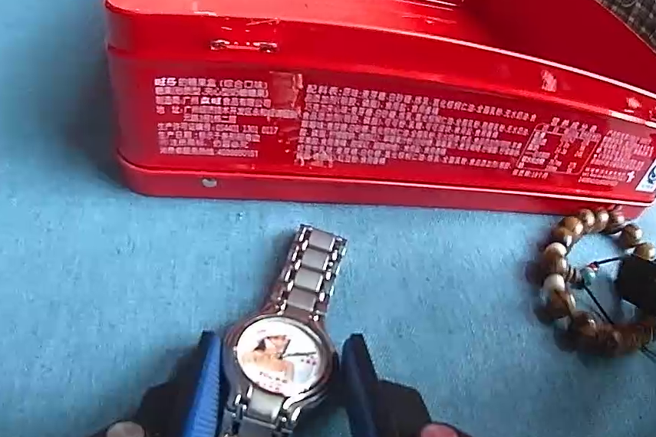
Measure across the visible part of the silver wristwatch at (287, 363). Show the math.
Actual span: about 2.7 cm
Opposite edges: (223, 355), (333, 369)
Span in pixels = sqrt((333 - 223)^2 + (369 - 355)^2) = 111 px
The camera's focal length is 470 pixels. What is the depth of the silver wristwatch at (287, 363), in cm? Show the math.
Depth = focal length * actual span / span in pixels = 470 * 2.7 / 111 = 11.4 cm
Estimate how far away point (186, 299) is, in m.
0.13
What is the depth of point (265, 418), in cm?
10.3
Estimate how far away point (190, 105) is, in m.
0.13
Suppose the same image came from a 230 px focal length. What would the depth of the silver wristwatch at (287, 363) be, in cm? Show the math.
Depth = focal length * actual span / span in pixels = 230 * 2.7 / 111 = 5.6 cm
